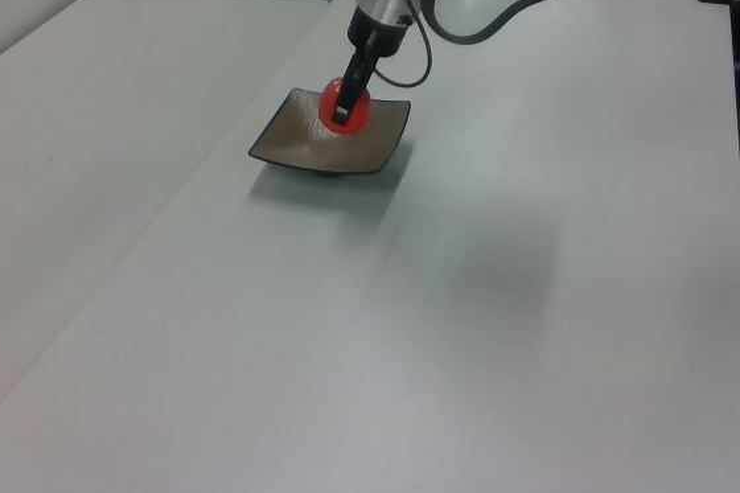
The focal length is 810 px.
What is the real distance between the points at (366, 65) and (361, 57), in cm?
1.3
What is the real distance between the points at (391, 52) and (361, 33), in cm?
5.0
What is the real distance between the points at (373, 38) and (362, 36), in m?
0.015
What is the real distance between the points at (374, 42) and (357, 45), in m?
0.025
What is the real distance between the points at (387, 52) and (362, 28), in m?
0.048
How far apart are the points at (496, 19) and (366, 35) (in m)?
0.208
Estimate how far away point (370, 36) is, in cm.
105.5
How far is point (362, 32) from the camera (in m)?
1.058
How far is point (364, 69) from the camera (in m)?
1.081
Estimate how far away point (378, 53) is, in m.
1.070
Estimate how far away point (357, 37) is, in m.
1.066
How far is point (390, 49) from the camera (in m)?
1.071
